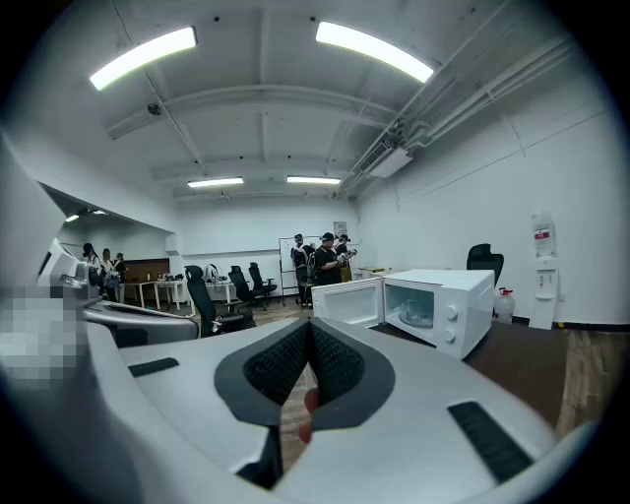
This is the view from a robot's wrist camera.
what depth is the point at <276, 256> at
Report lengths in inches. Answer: 168.7 inches.
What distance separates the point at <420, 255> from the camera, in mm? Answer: 2629 millimetres.
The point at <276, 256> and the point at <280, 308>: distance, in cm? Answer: 158.3 centimetres.
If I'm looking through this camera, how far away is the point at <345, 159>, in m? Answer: 3.348 metres.
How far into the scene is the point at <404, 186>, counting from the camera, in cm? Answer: 288.5 centimetres.
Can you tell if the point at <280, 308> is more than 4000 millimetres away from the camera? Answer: No.
